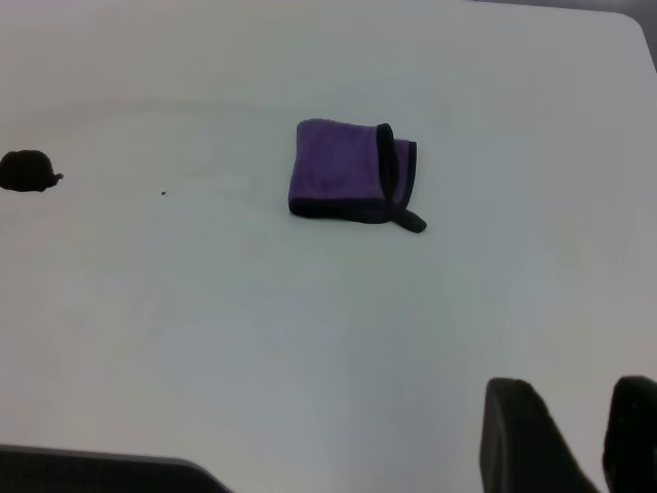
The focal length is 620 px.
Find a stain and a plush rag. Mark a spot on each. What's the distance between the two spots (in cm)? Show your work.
Stain: pixel (26, 169), depth ~ 60.4 cm
Plush rag: pixel (354, 174), depth ~ 59.2 cm
Gap across the image ~ 31.4 cm
Depth gap = 60.4 - 59.2 = 1.2 cm
Total distance = sqrt(gap across the image**2 + depth gap**2) = sqrt(31.4**2 + 1.2**2) = 31.4 cm
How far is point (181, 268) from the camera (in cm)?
54.8
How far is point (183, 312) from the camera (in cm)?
52.4
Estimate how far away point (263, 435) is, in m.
0.47
